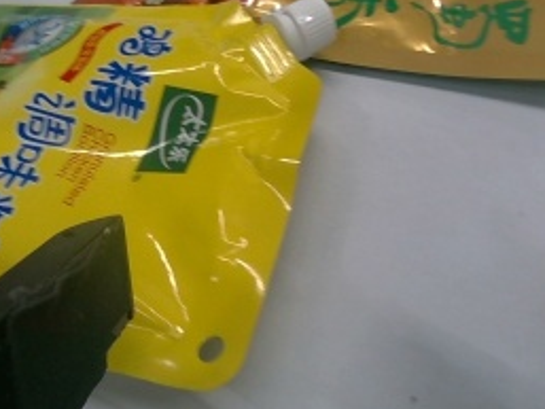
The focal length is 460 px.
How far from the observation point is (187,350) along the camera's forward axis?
12.5 centimetres

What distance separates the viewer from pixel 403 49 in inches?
7.31

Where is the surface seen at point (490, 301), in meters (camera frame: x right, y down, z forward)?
(0.066, 0.029, 0.134)

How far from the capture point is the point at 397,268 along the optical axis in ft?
0.471

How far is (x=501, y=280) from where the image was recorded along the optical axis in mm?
137

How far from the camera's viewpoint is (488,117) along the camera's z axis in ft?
0.555

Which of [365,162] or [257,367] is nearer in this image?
[257,367]

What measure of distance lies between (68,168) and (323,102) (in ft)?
0.313

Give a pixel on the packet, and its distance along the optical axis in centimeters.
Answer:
[448, 5], 19.5 centimeters

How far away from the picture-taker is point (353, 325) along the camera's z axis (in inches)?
5.36

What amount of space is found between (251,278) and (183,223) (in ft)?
0.092

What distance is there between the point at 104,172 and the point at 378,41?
12.0 cm

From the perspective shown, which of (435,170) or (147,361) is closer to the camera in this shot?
(147,361)

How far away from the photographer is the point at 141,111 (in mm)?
162

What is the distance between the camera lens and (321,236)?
0.153m

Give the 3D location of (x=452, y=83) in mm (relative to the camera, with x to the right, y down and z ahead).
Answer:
(72, -48, 180)

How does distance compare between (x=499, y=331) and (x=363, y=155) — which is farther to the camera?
(x=363, y=155)

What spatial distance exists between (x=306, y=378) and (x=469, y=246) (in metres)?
0.066
